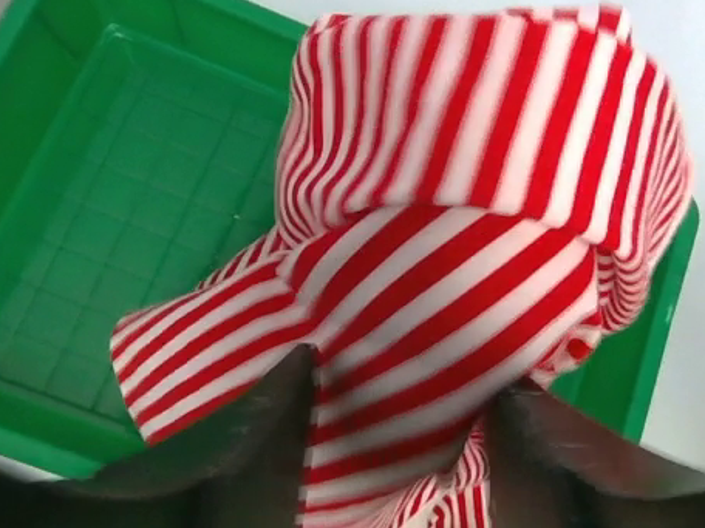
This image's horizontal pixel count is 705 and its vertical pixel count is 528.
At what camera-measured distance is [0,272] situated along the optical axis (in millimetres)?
353

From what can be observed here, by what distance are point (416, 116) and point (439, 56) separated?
1.2cm

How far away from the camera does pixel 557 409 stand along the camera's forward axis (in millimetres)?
97

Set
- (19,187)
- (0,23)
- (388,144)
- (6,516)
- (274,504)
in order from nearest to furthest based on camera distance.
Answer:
(6,516) < (274,504) < (388,144) < (0,23) < (19,187)

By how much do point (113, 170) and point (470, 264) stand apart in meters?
0.308

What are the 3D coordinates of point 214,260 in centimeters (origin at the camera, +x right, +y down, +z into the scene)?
(-8.1, -0.2, 36.4)

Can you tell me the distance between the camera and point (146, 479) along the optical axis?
71mm

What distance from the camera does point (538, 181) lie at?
0.112 metres

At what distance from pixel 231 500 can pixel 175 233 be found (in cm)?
30.5

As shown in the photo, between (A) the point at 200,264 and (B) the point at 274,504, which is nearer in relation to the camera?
(B) the point at 274,504

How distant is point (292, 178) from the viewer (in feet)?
0.467

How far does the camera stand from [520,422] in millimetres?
96

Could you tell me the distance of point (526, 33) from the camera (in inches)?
4.43

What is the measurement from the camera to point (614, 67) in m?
0.114

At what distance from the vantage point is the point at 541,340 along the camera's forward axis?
0.375 feet

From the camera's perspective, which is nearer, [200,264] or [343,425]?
[343,425]

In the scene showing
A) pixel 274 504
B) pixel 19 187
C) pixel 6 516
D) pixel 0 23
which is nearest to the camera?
pixel 6 516

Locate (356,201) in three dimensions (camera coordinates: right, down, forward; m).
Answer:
(0.001, -0.013, 0.126)

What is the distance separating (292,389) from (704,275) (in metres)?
0.370

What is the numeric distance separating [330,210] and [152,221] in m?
0.259

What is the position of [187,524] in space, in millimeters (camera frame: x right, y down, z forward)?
(-17, 27, 63)

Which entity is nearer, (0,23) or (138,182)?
(0,23)

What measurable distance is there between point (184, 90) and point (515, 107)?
1.019 feet
